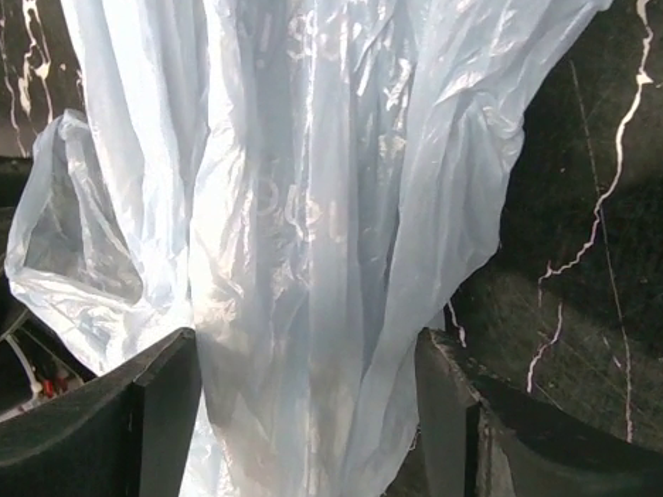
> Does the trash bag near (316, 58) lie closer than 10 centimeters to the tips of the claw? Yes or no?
Yes.
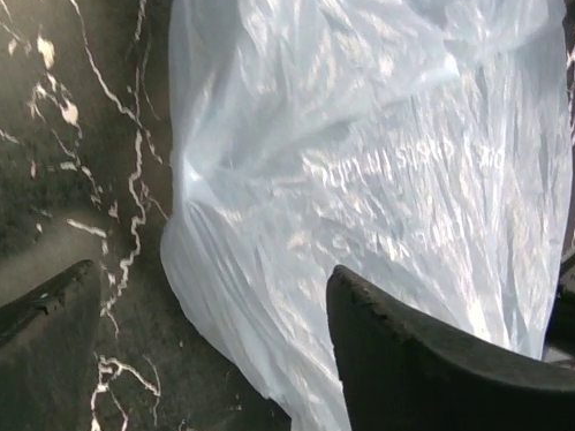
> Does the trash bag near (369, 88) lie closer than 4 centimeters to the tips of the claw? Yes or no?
No.
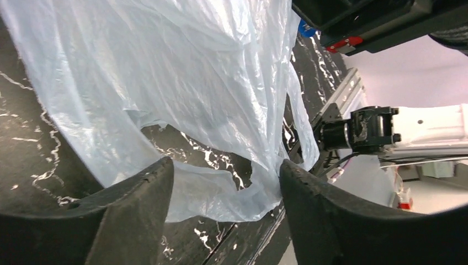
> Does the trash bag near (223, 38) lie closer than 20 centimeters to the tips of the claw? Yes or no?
Yes.
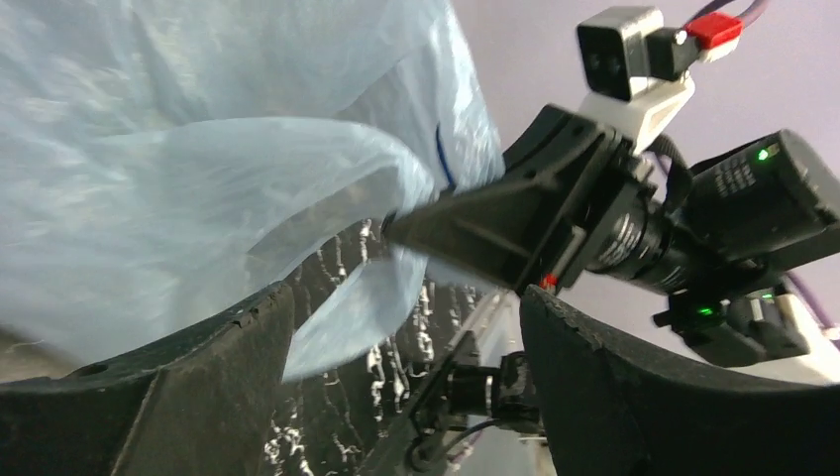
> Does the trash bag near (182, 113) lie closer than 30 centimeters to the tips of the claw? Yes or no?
Yes.
